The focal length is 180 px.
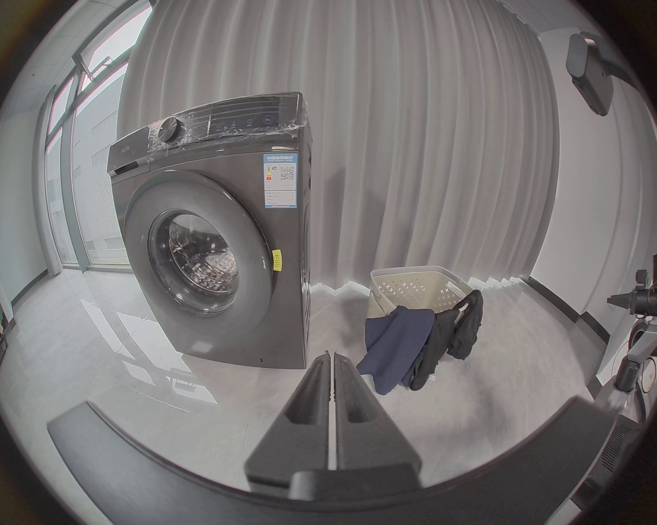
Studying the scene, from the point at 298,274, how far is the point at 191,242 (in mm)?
346

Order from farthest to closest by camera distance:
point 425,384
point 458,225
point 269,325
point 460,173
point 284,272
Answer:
point 458,225 → point 460,173 → point 425,384 → point 269,325 → point 284,272

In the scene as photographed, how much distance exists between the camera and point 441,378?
0.572 metres

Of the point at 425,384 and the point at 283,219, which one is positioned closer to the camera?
the point at 283,219

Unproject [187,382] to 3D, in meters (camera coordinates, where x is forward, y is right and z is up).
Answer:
(0.494, -0.551, -0.473)

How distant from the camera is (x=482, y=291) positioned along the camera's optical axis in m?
1.139

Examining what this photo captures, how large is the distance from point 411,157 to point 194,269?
1107 mm

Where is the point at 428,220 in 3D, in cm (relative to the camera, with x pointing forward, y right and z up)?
(97.4, 60.1, 25.1)

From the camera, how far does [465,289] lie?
0.584m

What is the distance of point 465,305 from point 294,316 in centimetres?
55.7

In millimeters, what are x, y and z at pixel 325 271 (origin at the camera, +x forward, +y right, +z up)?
(1103, -17, -57)

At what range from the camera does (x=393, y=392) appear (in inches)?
21.42

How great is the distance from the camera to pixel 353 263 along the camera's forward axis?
112.4cm

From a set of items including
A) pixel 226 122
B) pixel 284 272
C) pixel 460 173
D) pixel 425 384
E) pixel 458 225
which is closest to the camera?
pixel 226 122

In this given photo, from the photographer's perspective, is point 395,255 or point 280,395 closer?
point 280,395

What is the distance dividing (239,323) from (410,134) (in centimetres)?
113.2

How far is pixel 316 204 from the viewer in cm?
92.0

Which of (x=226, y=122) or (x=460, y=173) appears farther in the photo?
(x=460, y=173)

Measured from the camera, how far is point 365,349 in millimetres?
733

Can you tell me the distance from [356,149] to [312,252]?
23.64 inches

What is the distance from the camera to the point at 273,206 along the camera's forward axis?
1.157ft

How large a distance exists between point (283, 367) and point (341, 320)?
39.3 centimetres

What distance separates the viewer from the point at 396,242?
101.6cm
